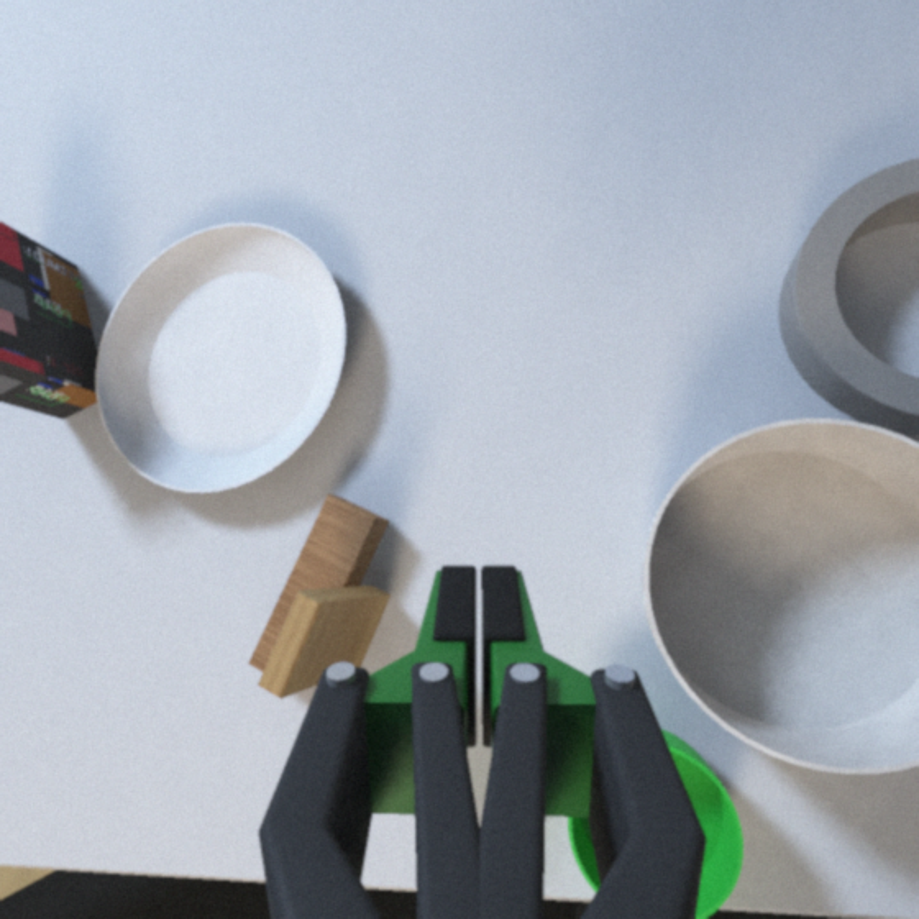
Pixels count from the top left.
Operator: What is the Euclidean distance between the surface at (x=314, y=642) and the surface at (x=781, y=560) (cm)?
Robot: roughly 17.6 cm
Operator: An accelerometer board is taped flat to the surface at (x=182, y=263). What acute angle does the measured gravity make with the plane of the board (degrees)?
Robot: roughly 52°
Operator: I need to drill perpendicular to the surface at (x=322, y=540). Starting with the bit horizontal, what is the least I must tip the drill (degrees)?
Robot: roughly 90°
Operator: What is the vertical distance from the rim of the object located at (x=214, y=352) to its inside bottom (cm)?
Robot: roughly 1.4 cm
